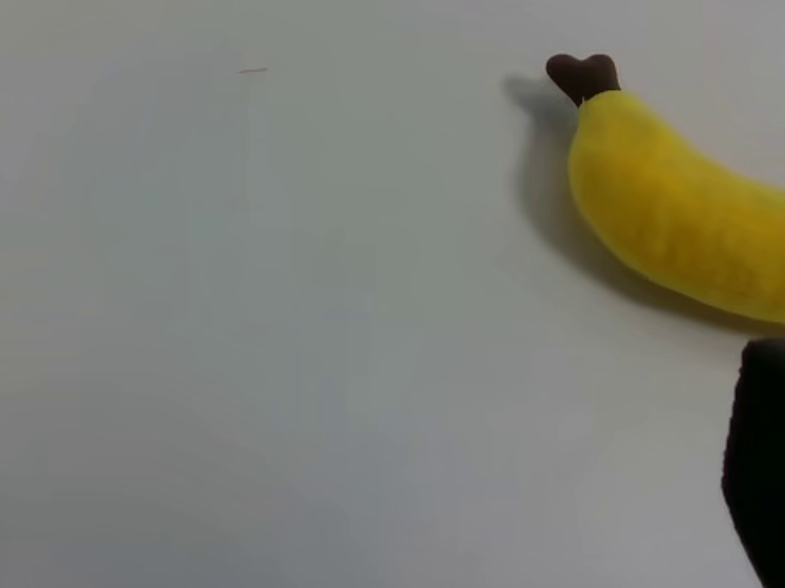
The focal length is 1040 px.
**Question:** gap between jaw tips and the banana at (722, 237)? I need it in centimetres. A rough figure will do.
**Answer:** 30

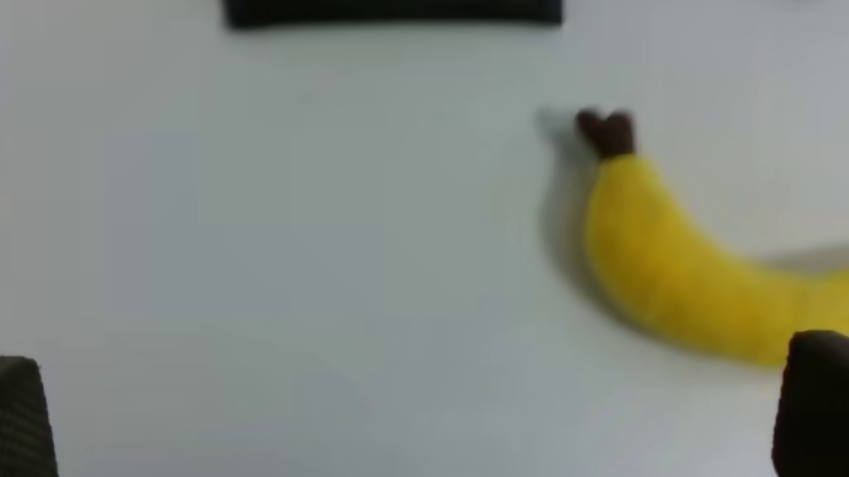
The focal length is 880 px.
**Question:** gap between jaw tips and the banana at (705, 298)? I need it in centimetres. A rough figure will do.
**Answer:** 30

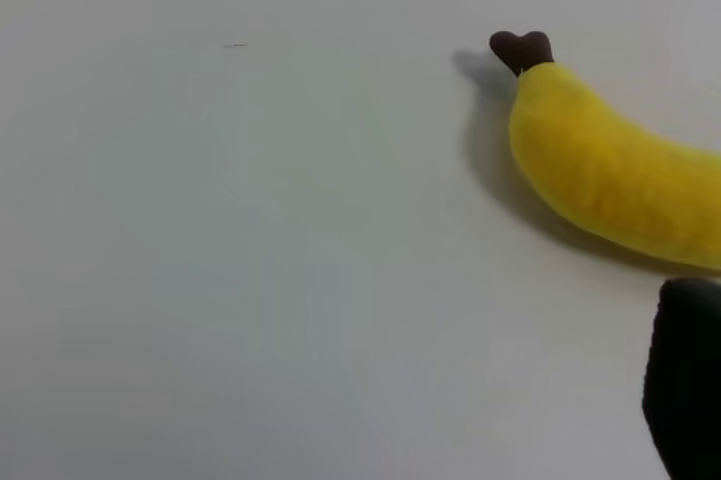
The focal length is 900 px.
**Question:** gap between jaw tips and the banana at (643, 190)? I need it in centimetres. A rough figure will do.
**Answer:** 30

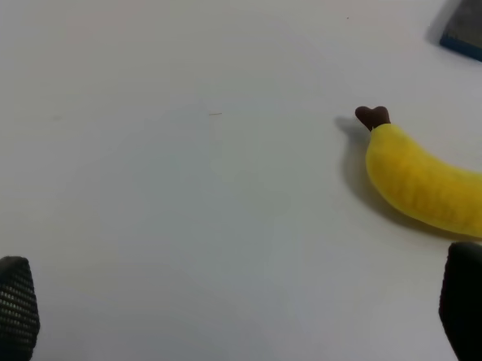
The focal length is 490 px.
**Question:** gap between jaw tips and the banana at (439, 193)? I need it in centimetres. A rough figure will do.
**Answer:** 30

